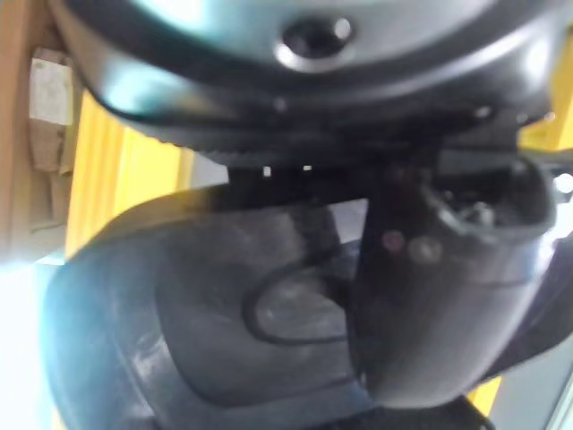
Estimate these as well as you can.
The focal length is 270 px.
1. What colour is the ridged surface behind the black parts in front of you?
Yellow
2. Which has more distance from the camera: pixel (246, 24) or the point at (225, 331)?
point at (225, 331)
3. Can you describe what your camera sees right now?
Large black plastic-looking parts fill most of the view, with a rounded dark piece across the top and a hollow cylindrical piece on the right. Behind them are bright yellow ridged surfaces, with something brown at the upper left. The image is blurry, and there is a bright glare at the lower left.
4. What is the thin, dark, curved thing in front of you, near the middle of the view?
Possibly a cable or cord
